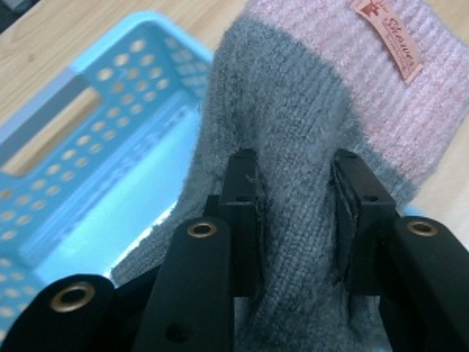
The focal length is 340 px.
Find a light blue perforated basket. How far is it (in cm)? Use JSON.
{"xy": [41, 226], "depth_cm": 27.1}
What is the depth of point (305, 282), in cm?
9.0
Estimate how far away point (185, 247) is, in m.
0.069
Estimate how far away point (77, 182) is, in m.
0.275
